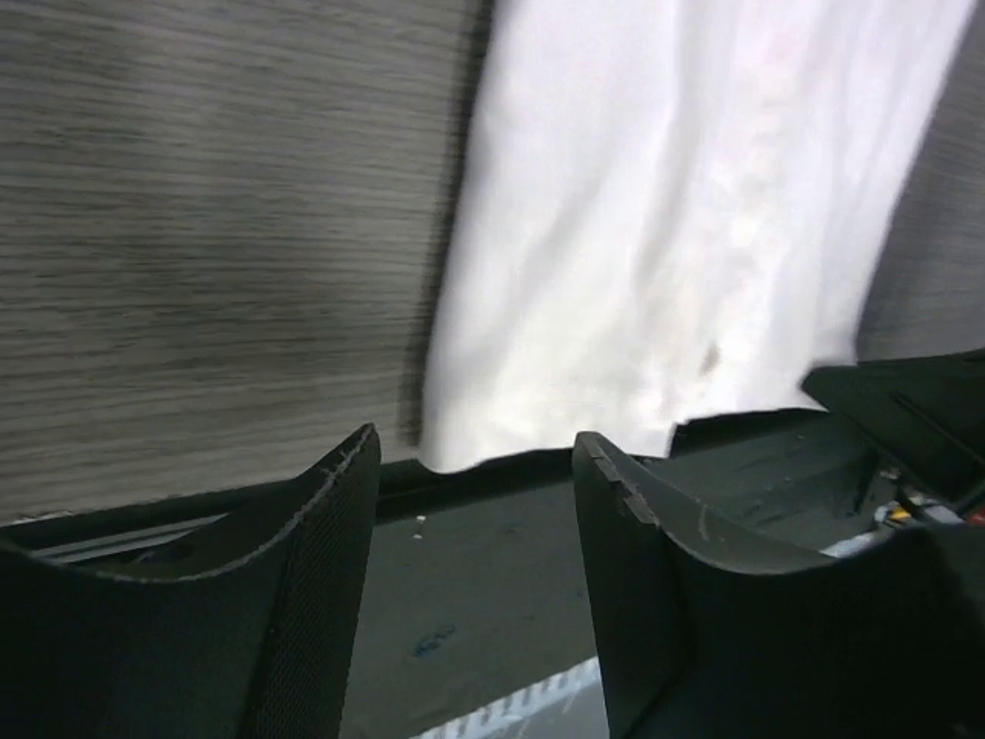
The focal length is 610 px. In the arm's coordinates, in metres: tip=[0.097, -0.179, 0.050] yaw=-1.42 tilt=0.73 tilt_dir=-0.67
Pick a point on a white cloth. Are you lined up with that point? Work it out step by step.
White cloth: at (688, 165)
Where the gripper would land if it went straight down: (425, 403)
Error right in the image ≈ 0.091 m
Error up in the image ≈ 0.061 m
Image right, in the arm's axes = (cos(yaw), sin(yaw)) = (cos(-1.42), sin(-1.42)) = (0.150, -0.989)
Image up, in the arm's axes = (-sin(yaw), cos(yaw)) = (0.989, 0.150)
Move = error right * image right + error up * image up = 0.091 * (0.150, -0.989) + 0.061 * (0.989, 0.150) = (0.074, -0.081) m
New position = tip + move = (0.097, -0.179) + (0.074, -0.081) = (0.171, -0.260) m
Distance to move = sqrt(0.074^2 + (-0.081)^2) = 0.110 m
Lined up (within 0.02 m)? 0.110 >= 0.02, so no
